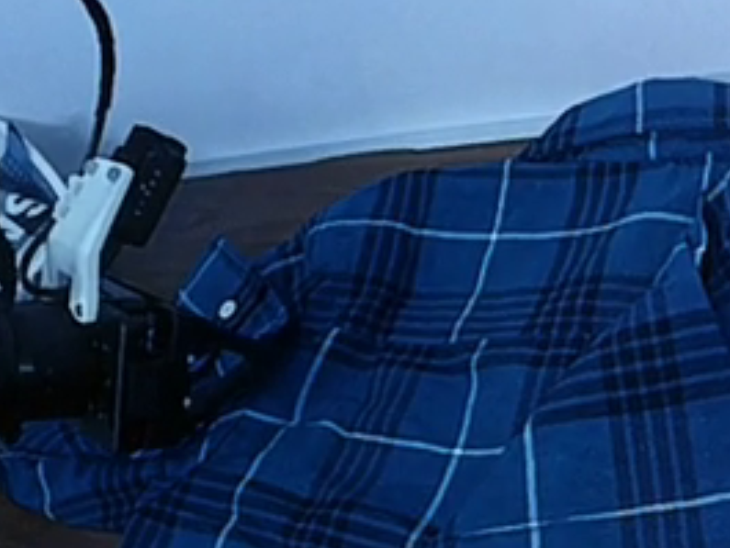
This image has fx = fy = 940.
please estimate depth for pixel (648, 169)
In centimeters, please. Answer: About 48.6 cm from the camera.
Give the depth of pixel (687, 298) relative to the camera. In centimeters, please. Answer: Somewhere near 39.0 cm.
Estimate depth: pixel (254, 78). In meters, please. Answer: Pixel (254, 78) sits about 0.685 m away.
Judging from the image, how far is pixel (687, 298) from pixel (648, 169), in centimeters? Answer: It comes to 11.7 cm.
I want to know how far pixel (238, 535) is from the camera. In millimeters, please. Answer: Roughly 465 mm.
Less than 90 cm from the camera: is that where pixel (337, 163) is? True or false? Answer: True
